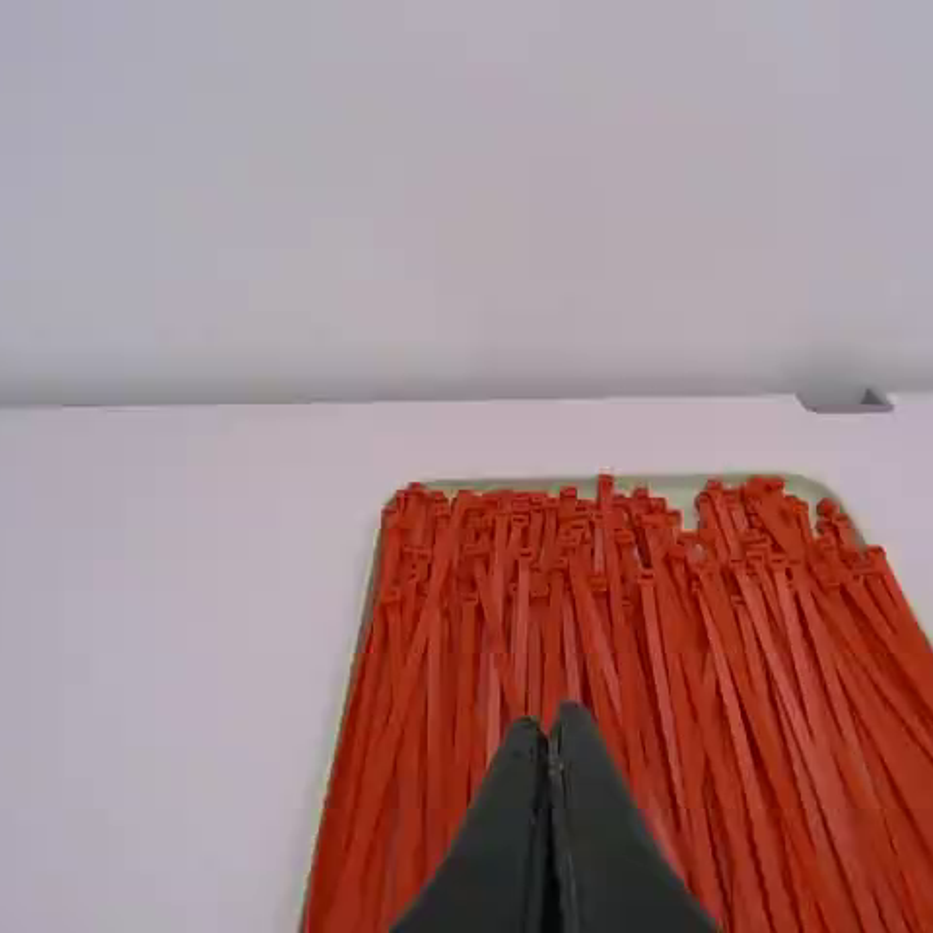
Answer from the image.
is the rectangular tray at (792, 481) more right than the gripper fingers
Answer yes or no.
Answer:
Yes
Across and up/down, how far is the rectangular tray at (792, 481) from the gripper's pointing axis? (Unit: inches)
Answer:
5.9 inches right / 5.3 inches down
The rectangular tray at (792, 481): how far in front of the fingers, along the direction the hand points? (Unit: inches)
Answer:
13.4 inches
